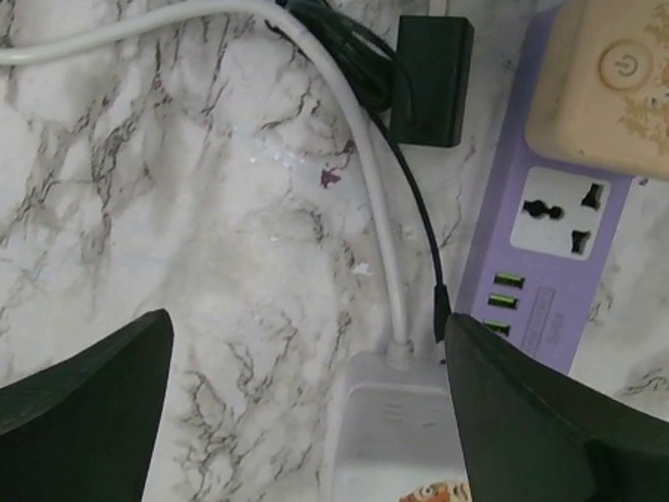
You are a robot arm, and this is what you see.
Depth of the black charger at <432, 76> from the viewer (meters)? Roughly 0.220 m
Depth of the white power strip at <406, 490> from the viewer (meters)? Roughly 0.203 m
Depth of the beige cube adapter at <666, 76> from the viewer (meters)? Roughly 0.160 m
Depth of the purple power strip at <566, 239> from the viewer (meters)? Roughly 0.237 m
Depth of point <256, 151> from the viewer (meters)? Roughly 0.267 m
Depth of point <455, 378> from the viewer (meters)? Roughly 0.139 m
